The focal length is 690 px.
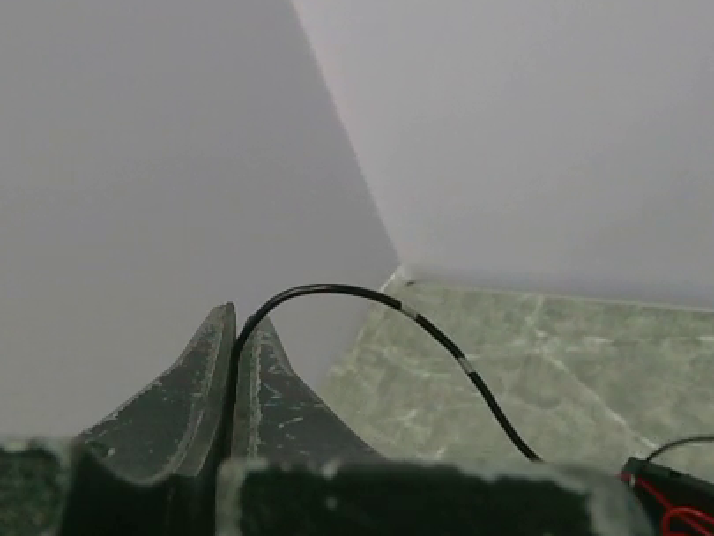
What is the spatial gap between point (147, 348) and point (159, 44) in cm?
29.8

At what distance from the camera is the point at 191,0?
2.231ft

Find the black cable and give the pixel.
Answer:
(418, 320)

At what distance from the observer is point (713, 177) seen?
2.336 ft

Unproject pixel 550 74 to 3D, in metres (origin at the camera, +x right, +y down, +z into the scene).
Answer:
(0.194, -0.196, 0.718)

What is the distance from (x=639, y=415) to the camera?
0.69 m

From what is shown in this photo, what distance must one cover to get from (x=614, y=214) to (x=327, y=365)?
38.1cm

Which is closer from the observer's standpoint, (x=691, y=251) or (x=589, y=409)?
(x=589, y=409)

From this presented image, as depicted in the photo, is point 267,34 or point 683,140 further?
point 267,34

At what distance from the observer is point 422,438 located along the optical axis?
0.76 metres

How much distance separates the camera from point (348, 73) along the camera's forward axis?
2.741 feet

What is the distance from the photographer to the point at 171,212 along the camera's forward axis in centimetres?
67.7

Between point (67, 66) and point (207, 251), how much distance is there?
235 mm

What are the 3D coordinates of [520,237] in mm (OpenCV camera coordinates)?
(198, -39, 876)

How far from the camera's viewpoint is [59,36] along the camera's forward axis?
0.57m

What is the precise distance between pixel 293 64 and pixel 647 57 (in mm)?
375

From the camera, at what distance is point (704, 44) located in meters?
0.63
